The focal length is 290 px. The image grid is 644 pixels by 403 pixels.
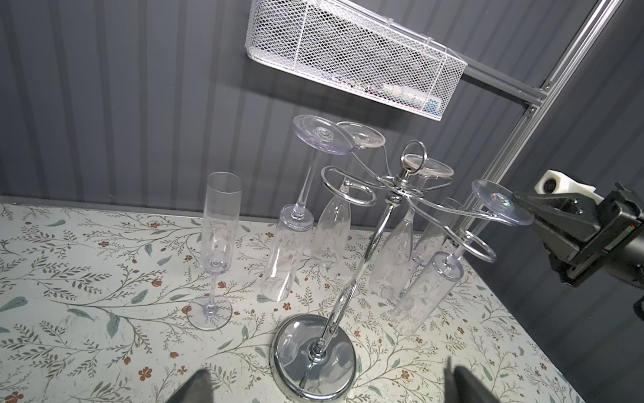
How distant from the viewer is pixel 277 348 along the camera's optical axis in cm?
46.0

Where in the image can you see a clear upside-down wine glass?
(432,285)

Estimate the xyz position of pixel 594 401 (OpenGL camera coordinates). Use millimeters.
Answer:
(619, -426, -623)

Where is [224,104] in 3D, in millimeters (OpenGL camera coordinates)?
(-194, 180, -601)

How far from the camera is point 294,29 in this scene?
0.445 meters

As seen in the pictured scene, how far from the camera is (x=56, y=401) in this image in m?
0.343

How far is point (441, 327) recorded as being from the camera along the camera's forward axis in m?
0.629

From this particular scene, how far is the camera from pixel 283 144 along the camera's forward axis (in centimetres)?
68.2

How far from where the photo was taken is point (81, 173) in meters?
0.599

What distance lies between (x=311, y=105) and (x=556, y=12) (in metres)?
0.606

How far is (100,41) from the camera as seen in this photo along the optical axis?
19.58 inches

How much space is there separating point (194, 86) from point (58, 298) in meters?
0.392

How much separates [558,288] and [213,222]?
0.835 m

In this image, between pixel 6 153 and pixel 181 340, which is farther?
pixel 6 153

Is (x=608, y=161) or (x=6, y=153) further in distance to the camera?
(x=608, y=161)

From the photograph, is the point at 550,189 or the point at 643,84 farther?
the point at 643,84

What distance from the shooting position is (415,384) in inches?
19.72

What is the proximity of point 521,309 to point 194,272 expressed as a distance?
0.851 meters
